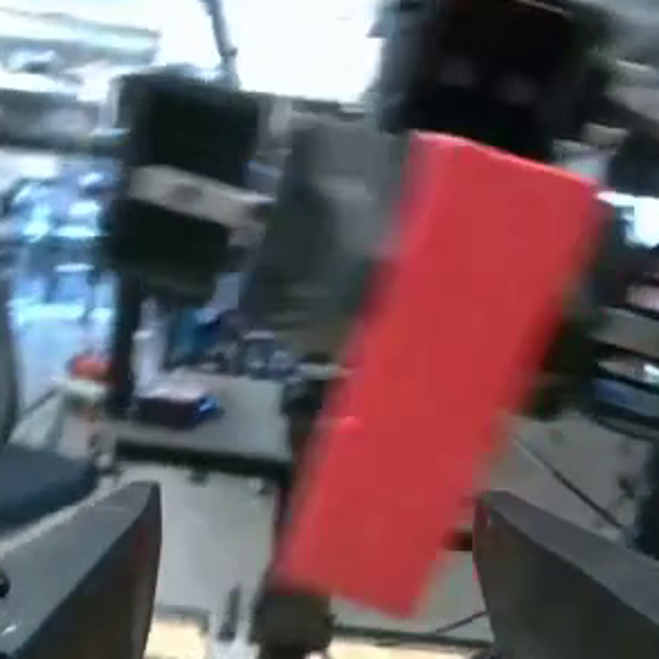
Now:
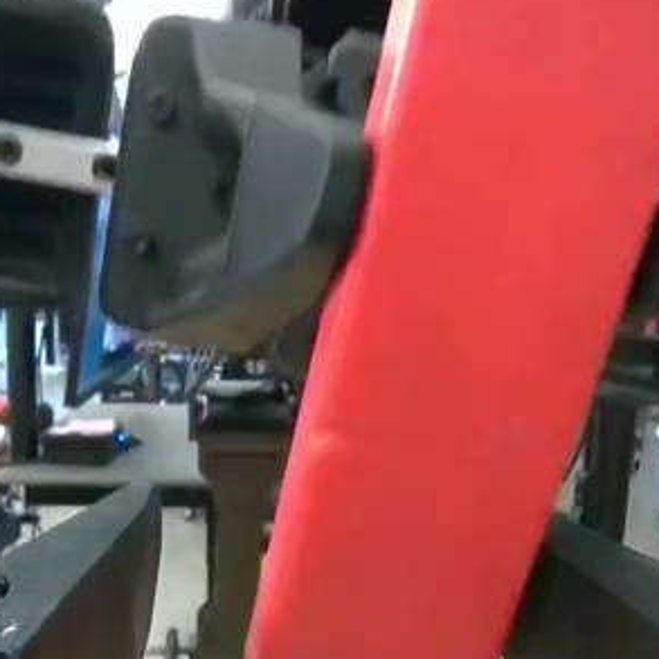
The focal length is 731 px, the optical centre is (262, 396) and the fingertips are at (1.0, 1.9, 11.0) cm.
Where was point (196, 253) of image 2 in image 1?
[302, 285]
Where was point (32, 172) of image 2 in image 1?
[200, 208]
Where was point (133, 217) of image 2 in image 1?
[271, 249]
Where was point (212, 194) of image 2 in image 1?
[317, 247]
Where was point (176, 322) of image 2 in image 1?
[286, 328]
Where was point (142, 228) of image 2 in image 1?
[273, 262]
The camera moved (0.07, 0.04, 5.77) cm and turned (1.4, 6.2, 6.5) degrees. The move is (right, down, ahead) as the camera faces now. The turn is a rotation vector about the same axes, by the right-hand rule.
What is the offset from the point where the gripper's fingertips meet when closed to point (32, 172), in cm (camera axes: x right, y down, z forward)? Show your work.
Match in image 1: (200, 208)
Lens distortion: small
Corrected for the turn = (200, 208) rotated by (-1.4, -6.2, -6.5) degrees = (100, 237)
Disparity in x = 100 − 32 = 68 px
Pixels from centre = 100 − 262 = -162 px
Depth = (focal length × move right − pixels from centre × move ahead) ÷ disparity = (731 × 0.07 − (-162) × 5.77) ÷ 68 = (51.17 − (-934.74)) ÷ 68 = 985.91 ÷ 68 = 14.5 cm
Right of the camera = (x − centre x) × depth ÷ focal length = (32 − 262) × 14.5 ÷ 731 = -4.6 cm
Down from the camera = (y − centre y) × depth ÷ focal length = (172 − 396) × 14.5 ÷ 731 = -4.4 cm
Offset = (right, down, depth) − fingertips = (-4.6, -4.4, 14.5) − (1.0, 1.9, 11.0) = (-5.6, -6.3, 3.5) cm
Between the fingers? no
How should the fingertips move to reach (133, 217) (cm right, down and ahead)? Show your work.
Match in image 1: (271, 249)
Lens distortion: small
Corrected for the turn = (271, 249) rotated by (-1.4, -6.2, -6.5) degrees = (176, 271)
Disparity in y = 271 − 217 = 54 px
Pixels from centre = 271 − 396 = -125 px
Depth = (focal length × move down − pixels from centre × move ahead) ÷ disparity = (731 × 0.04 − (-125) × 5.77) ÷ 54 = (29.24 − (-721.25)) ÷ 54 = 750.49 ÷ 54 = 13.9 cm
Right of the camera = (x − centre x) × depth ÷ focal length = (133 − 262) × 13.9 ÷ 731 = -2.5 cm
Down from the camera = (y − centre y) × depth ÷ focal length = (217 − 396) × 13.9 ÷ 731 = -3.4 cm
Offset = (right, down, depth) − fingertips = (-2.5, -3.4, 13.9) − (1.0, 1.9, 11.0) = (-3.5, -5.3, 2.9) cm
Between the fingers? no
